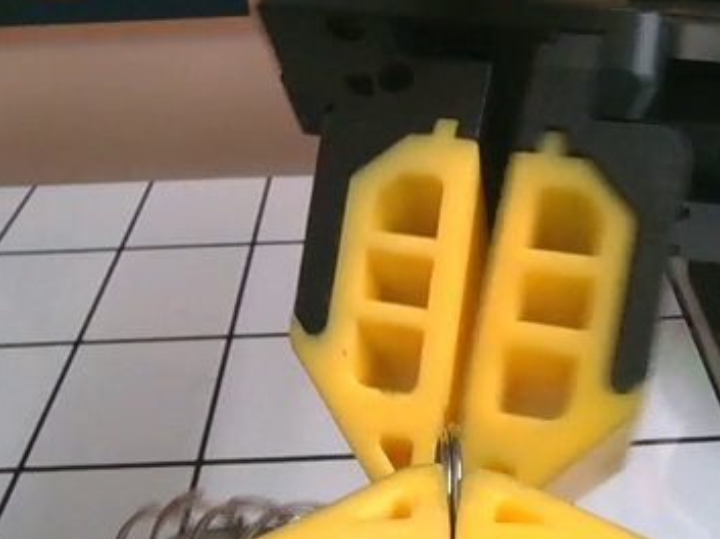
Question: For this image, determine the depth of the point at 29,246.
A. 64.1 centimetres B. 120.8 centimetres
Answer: A

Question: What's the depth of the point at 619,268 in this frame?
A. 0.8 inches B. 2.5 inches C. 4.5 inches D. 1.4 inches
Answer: C

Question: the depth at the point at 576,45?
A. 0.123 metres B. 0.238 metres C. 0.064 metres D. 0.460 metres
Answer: A

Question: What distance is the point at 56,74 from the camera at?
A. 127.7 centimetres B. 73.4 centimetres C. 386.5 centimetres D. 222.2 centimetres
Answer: B

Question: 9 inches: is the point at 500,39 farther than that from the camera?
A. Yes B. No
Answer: B

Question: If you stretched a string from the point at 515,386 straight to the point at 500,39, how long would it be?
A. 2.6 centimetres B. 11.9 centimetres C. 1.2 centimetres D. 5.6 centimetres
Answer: D

